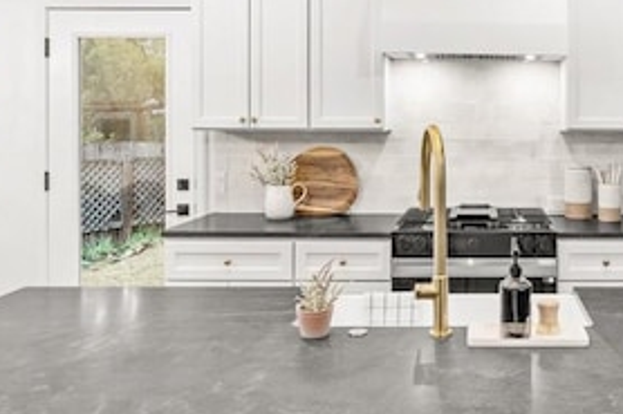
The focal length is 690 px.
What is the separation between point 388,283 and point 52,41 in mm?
2448

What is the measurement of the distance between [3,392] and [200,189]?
2.66 meters

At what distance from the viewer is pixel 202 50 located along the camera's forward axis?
147 inches

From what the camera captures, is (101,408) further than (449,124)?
No

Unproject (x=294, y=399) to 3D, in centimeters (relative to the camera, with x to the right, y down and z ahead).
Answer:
(-2, 36, 143)

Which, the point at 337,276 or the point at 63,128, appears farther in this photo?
the point at 63,128

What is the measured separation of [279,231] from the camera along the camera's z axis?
11.6ft

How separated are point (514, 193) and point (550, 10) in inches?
42.4

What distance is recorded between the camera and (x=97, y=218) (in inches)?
172

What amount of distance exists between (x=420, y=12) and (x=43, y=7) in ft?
7.34

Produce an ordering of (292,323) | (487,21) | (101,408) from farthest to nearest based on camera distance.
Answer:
(487,21)
(292,323)
(101,408)

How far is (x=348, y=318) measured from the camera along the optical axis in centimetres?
194

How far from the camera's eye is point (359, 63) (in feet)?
11.8

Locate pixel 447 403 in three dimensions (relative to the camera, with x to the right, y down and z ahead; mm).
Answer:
(263, 368, 1343)

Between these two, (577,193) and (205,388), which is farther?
(577,193)

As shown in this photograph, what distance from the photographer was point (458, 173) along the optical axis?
389 cm

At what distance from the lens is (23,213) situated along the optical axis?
14.5 ft

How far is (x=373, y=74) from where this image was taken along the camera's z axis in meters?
3.61

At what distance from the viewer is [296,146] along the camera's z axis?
13.3 ft

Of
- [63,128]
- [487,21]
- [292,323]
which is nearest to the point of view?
[292,323]

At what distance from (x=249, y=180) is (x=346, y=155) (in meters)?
0.57

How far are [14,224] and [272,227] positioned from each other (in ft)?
5.52

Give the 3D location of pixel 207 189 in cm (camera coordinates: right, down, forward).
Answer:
(-57, -12, 418)
